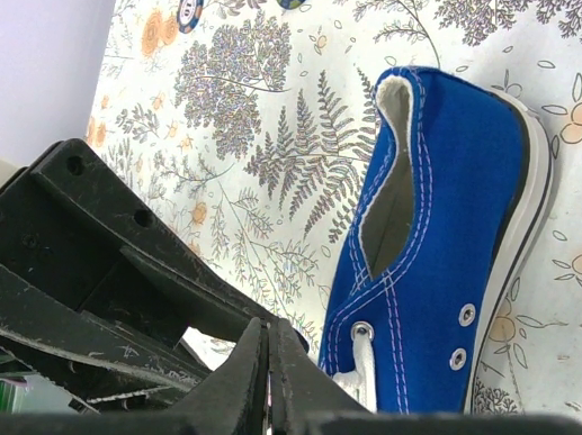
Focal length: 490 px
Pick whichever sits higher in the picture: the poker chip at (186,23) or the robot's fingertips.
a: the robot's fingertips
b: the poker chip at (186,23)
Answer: b
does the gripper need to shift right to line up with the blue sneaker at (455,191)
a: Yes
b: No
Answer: a
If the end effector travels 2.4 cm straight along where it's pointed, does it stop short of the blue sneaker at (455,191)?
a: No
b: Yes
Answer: b
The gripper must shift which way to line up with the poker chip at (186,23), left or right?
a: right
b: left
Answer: b
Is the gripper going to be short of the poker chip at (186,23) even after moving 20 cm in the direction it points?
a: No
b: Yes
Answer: b
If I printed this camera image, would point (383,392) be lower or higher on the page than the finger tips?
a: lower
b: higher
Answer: a
